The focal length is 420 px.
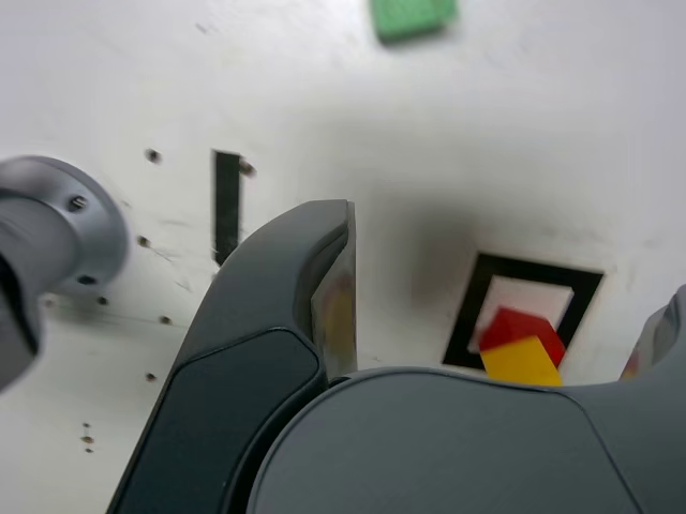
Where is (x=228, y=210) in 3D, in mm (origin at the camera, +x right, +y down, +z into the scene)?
(-77, -33, 292)

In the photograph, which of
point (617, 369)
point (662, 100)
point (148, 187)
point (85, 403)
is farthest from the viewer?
point (85, 403)

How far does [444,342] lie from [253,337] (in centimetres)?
27.9

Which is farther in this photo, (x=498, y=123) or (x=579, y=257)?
(x=579, y=257)

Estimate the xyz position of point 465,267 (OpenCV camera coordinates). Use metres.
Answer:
(0.090, 0.007, 0.300)

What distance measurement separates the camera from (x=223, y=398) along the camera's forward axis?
0.219 ft

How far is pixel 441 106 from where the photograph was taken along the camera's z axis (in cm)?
25.2

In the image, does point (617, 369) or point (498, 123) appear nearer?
point (498, 123)

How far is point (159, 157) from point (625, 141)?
296 millimetres

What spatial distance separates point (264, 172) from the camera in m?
0.278

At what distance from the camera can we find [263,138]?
0.879 ft

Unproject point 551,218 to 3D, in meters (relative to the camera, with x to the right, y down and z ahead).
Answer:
(0.142, -0.026, 0.279)

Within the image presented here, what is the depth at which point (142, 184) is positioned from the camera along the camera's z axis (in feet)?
0.943

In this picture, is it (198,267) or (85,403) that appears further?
(85,403)

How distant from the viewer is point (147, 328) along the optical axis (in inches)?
13.50

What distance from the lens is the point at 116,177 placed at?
0.286m

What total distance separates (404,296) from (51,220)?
247 mm

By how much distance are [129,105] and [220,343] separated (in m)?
0.246

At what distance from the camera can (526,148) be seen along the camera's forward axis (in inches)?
10.22

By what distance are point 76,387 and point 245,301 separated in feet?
1.264

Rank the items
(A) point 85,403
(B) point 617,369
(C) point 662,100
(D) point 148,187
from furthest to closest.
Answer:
(A) point 85,403 → (B) point 617,369 → (D) point 148,187 → (C) point 662,100

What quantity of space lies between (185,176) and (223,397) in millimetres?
245

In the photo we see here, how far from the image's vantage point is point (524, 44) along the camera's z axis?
23.4 cm
